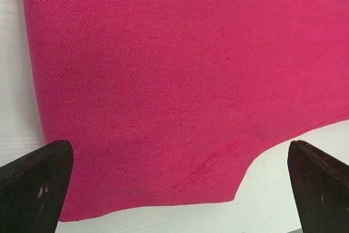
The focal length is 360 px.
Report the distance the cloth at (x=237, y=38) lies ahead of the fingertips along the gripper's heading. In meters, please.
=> 0.132 meters
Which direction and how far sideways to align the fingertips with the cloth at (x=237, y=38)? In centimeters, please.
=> 3.9 centimeters right
